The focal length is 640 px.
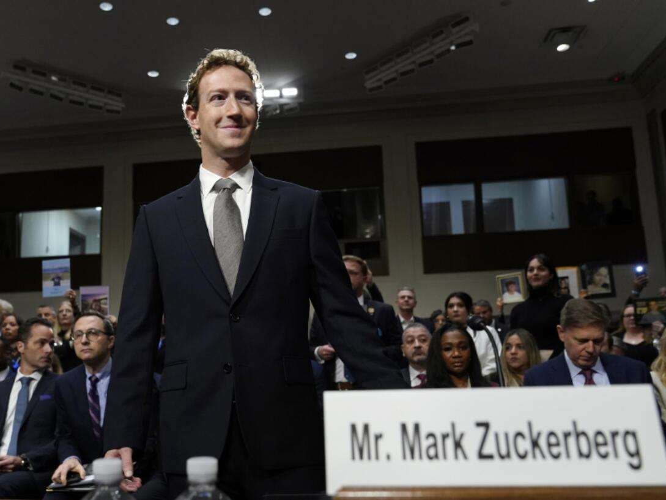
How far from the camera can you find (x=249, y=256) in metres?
1.31

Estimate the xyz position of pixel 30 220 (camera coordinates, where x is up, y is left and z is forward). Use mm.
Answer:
(480, 4840, 10349)

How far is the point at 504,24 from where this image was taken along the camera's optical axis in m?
7.48

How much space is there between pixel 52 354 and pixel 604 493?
4432mm

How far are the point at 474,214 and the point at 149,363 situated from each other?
28.0 ft

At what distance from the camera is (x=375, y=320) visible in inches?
173

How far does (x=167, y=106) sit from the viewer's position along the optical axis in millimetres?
9425

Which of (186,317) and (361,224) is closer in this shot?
(186,317)

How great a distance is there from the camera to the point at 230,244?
1.34 m

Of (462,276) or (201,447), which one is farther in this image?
(462,276)

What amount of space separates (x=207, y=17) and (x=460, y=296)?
4162 mm

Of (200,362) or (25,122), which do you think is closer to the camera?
(200,362)

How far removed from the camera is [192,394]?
1.24 m

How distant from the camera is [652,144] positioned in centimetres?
915

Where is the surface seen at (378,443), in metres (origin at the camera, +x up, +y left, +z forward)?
(-0.21, -0.05, 0.69)

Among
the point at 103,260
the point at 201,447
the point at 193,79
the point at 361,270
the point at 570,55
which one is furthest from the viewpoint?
the point at 103,260

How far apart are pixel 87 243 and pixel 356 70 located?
195 inches

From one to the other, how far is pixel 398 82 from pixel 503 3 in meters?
2.16

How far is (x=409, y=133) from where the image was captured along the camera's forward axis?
966 cm

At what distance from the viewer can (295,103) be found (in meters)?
8.71

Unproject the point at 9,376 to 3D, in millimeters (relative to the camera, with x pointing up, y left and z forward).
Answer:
(-792, 2023, 4040)

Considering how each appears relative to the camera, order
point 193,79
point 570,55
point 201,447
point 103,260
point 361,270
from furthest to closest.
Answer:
point 103,260, point 570,55, point 361,270, point 193,79, point 201,447

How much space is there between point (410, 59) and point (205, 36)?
2.46 m
